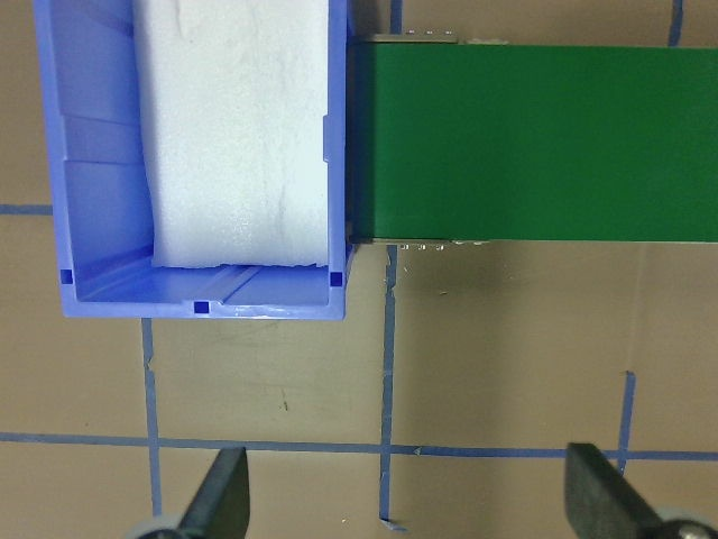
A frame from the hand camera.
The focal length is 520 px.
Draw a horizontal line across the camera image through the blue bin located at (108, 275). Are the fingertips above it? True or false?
False.
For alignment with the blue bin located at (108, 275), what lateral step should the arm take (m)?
Roughly 0.212 metres left for the blue bin.
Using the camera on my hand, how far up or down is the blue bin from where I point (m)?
Move 0.026 metres up.
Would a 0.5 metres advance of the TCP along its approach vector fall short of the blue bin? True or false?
false
